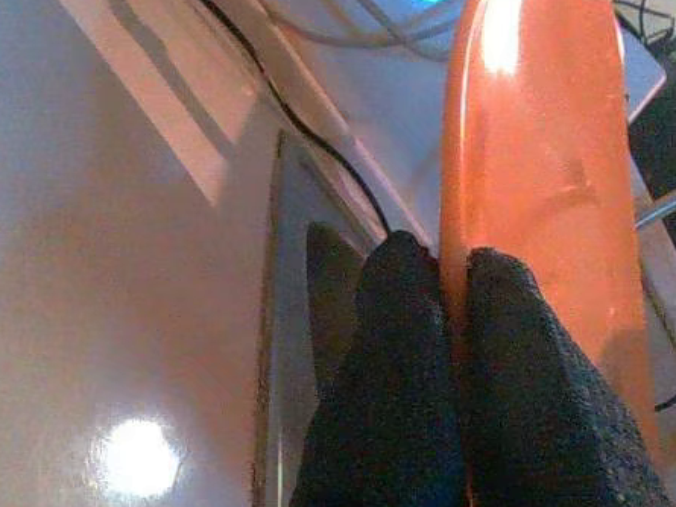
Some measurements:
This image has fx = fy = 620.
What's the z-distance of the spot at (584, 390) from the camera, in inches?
2.5

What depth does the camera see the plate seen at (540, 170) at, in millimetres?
159

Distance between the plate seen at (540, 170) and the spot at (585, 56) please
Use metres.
0.041

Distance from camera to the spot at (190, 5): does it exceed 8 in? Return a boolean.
true

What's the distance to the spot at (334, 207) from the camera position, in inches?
18.0

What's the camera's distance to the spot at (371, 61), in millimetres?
504

